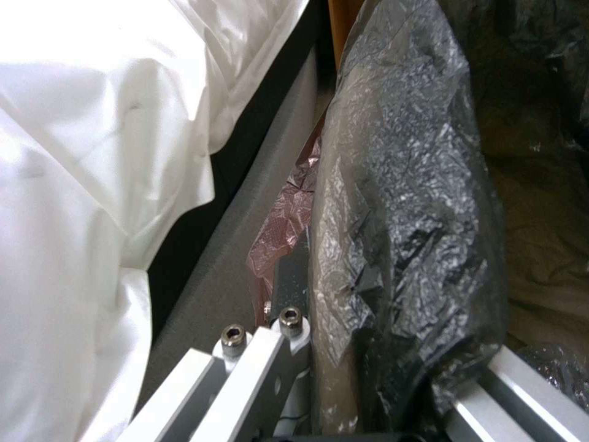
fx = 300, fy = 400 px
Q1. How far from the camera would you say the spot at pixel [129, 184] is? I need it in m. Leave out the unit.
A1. 0.245

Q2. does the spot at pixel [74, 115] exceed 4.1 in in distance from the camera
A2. Yep.

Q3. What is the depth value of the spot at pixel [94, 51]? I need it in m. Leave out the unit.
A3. 0.214

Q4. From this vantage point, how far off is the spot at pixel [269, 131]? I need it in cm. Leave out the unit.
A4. 67.4

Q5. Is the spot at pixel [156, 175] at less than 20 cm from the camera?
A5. Nope.

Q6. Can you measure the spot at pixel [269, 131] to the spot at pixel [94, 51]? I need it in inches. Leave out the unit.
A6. 18.6

